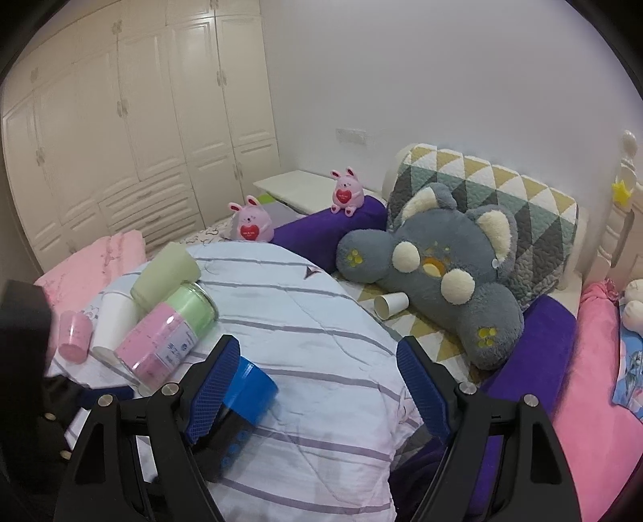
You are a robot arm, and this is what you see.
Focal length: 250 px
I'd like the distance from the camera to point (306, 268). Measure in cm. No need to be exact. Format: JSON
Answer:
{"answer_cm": 38}
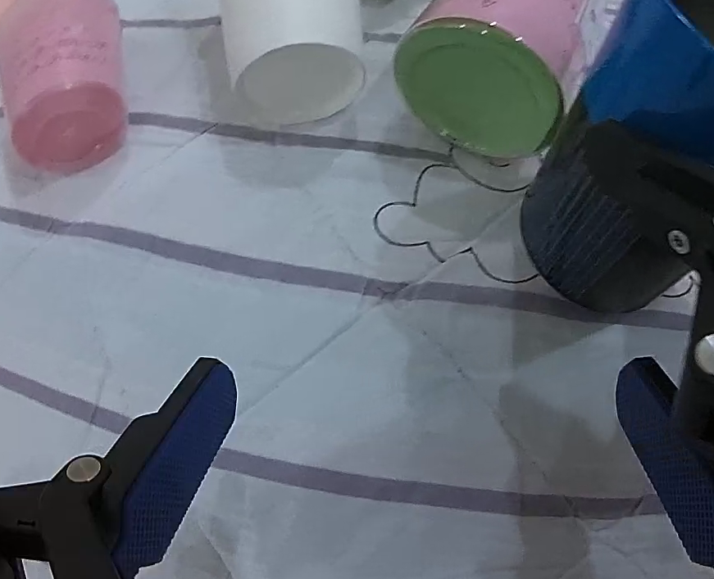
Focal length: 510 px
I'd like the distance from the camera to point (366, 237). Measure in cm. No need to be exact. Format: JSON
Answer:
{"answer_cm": 18}
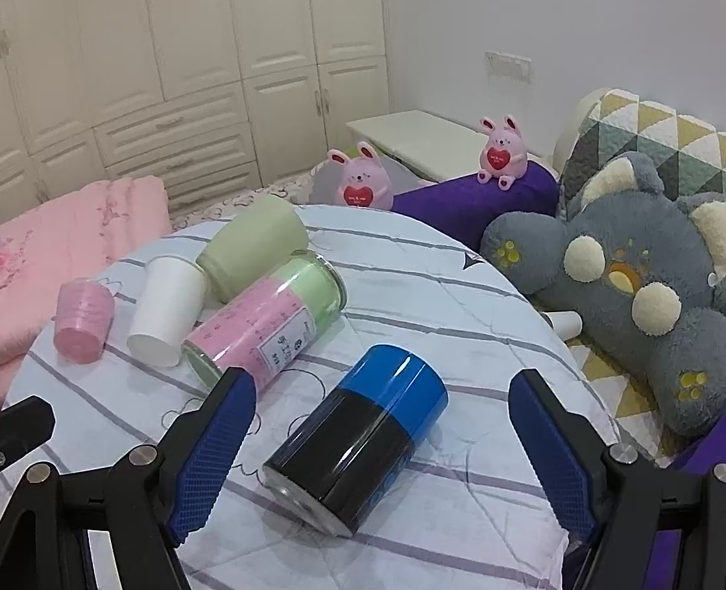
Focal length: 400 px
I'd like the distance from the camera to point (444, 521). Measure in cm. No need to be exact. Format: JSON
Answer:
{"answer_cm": 21}
